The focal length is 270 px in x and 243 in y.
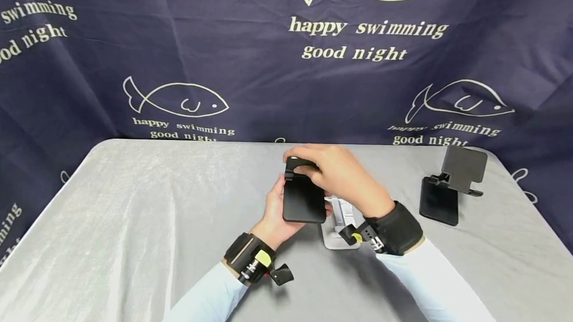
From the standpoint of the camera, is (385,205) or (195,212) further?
(195,212)

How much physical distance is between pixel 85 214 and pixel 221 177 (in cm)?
27.6

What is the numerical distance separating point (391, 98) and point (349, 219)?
0.299 m

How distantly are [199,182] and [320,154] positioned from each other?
339 millimetres

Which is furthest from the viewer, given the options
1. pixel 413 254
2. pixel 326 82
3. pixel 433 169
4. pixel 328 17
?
pixel 433 169

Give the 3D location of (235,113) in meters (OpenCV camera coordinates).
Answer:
(-0.114, -0.119, 0.607)

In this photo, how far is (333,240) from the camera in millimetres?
515

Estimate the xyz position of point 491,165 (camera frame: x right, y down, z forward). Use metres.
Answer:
(0.489, 0.010, 0.680)

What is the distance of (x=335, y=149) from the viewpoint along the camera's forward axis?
0.384 meters

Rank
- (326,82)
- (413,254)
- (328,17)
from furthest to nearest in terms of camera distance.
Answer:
1. (326,82)
2. (328,17)
3. (413,254)

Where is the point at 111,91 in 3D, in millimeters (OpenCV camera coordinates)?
(-396, -174, 591)

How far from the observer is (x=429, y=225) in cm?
56.1

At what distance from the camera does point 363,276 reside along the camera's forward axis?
19.11 inches

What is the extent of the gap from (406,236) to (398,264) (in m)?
0.046

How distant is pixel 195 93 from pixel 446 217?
23.11 inches

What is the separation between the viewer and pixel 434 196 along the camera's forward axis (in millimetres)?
598

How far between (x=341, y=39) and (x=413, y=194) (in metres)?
0.386

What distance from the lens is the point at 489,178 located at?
65.2 cm

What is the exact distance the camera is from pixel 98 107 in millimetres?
631

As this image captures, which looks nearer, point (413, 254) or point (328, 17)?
point (413, 254)

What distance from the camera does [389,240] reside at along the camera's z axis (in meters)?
0.348

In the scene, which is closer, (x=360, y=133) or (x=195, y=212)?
(x=195, y=212)

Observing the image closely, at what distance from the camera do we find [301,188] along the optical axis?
48.0 cm
